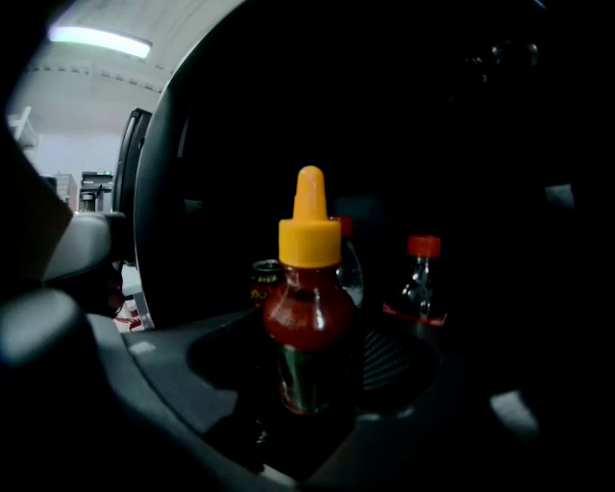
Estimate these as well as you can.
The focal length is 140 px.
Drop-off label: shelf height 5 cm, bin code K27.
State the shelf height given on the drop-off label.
The shelf height on the label is 5 cm.

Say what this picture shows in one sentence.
A sauce bottle with a yellow pointed cap stands in front of a dark can and red-capped bottles in a dark space, with a lit room visible at the left.

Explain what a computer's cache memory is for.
Cache memory keeps frequently used data close to the processor so it can be reached faster.

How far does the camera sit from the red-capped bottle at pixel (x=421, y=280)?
100 millimeters

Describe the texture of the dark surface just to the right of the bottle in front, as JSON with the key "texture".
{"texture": "ribbed, with fine parallel ridges"}

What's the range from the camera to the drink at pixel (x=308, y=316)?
62 millimeters

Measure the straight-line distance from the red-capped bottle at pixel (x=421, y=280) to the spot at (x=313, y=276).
99 millimeters

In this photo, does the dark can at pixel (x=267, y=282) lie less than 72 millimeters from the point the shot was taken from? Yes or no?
no

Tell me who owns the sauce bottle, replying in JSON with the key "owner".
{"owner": "can't tell from the photo"}

